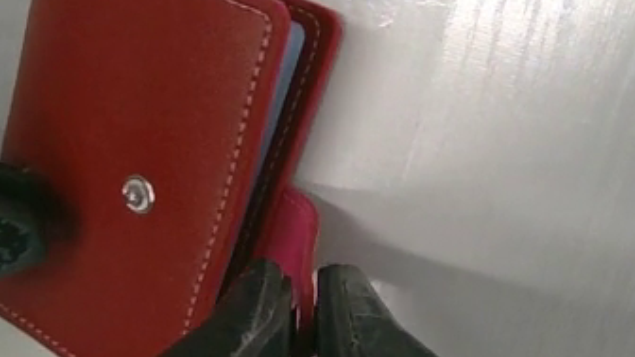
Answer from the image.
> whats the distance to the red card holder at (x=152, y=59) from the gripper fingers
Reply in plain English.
The red card holder at (x=152, y=59) is located 0.056 m from the end effector's fingertips.
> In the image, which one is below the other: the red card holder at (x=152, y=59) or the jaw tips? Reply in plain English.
The jaw tips appear below the red card holder at (x=152, y=59) in the image.
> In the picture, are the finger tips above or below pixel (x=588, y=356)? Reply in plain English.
In the picture, the finger tips are above pixel (x=588, y=356).
